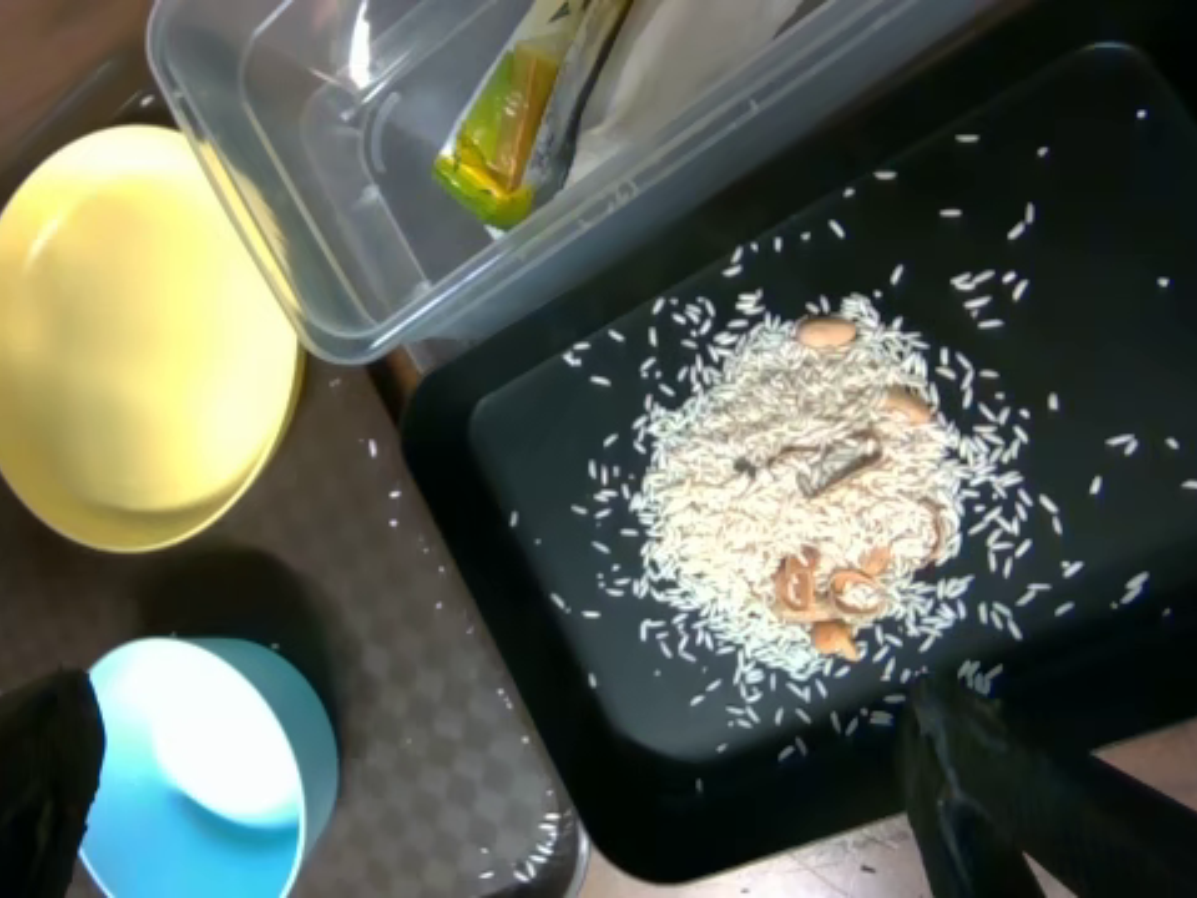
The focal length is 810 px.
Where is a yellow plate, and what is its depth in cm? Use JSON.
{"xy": [133, 340], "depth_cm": 37.1}
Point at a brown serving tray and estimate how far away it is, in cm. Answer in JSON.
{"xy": [315, 574], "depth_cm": 34.2}
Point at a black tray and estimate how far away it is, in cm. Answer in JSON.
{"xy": [1125, 669], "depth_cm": 23.6}
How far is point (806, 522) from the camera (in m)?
0.271
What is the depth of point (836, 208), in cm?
26.6
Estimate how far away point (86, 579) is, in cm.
38.7
